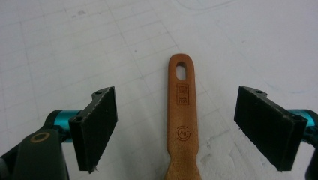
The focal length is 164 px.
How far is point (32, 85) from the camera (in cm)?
14.8
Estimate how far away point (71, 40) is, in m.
0.17
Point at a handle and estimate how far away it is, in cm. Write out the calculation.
Pixel: (181, 115)
Endpoints: (167, 117), (196, 117)
Span in the image = 196 - 167 = 29 px
Physical span ≈ 2.4 cm
Depth = focal length · physical span / span in the image = 164 · 2.4 / 29 = 13.6 cm
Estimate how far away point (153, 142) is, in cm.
13.3
